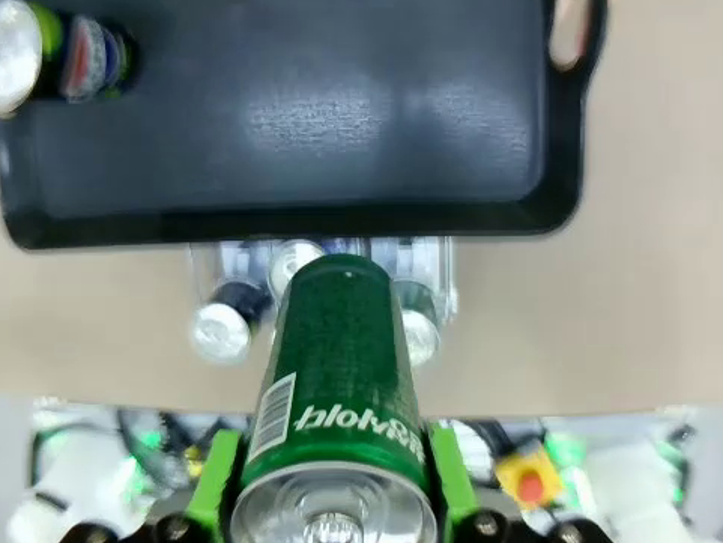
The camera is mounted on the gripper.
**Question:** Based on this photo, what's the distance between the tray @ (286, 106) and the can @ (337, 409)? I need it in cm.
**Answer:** The vector from the tray @ (286, 106) to the can @ (337, 409) has a length of 25.0 centimetres.

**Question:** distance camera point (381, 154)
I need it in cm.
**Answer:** Along the camera's viewing axis, point (381, 154) is 33.2 centimetres out.

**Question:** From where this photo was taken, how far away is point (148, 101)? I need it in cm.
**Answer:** Point (148, 101) sits 33.0 centimetres from the camera.

